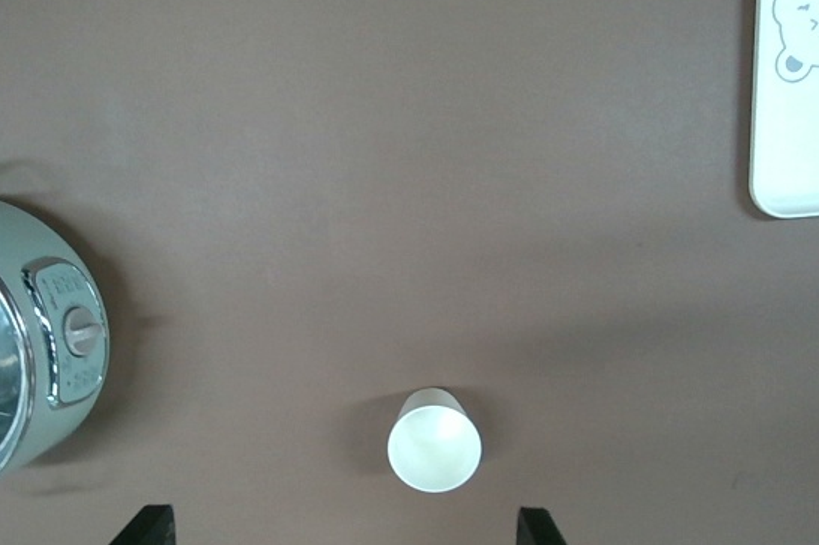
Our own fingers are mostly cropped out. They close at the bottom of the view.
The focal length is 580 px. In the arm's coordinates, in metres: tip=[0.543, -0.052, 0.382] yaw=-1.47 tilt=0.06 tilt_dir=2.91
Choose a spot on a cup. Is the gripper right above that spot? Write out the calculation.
Cup: pixel (434, 440)
Where the gripper would land: (379, 326)
Gap right in the picture ≈ 0.046 m
Gap up in the picture ≈ -0.083 m
Picture right, in the arm's axes = (cos(yaw), sin(yaw)) = (cos(-1.47), sin(-1.47)) = (0.101, -0.995)
Picture up, in the arm's axes = (-sin(yaw), cos(yaw)) = (0.995, 0.101)
Move = gap right × picture right + gap up × picture up = 0.046 × (0.101, -0.995) + (-0.083) × (0.995, 0.101) = (-0.078, -0.054) m
Goal = tip + move = (0.543, -0.052) + (-0.078, -0.054) = (0.465, -0.106) m
Length of the move = √((-0.078)² + (-0.054)²) = 0.095 m
Lined up (within 0.02 m)? 0.095 ≥ 0.02, so no
